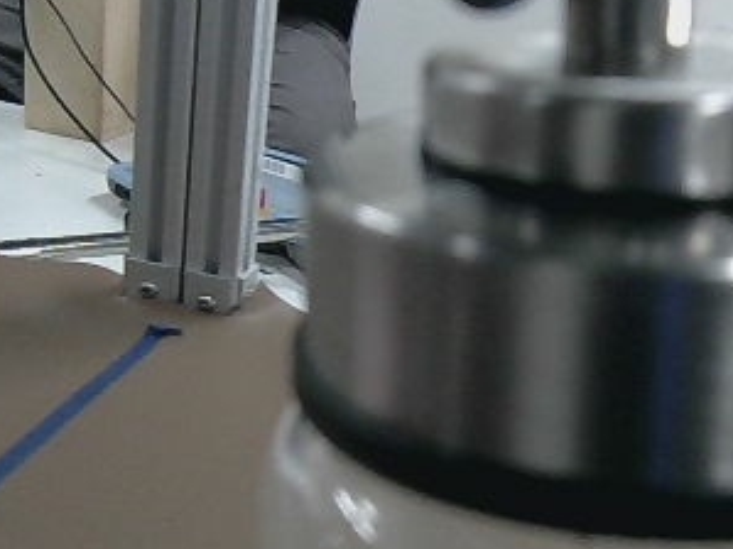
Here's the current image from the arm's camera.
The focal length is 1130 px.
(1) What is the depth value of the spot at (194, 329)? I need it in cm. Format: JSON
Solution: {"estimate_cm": 60.9}
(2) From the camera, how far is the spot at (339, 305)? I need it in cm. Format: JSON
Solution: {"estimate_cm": 37.4}
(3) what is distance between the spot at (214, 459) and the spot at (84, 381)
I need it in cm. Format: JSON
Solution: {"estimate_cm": 9.1}
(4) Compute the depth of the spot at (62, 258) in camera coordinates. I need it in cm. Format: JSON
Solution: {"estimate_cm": 90.6}
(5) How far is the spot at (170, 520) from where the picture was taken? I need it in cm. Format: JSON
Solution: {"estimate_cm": 44.7}
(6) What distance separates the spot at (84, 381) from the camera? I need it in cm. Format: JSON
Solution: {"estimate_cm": 54.8}
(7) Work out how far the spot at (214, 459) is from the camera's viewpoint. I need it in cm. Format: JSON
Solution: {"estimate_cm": 49.4}
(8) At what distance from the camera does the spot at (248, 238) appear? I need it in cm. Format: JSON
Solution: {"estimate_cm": 62.3}
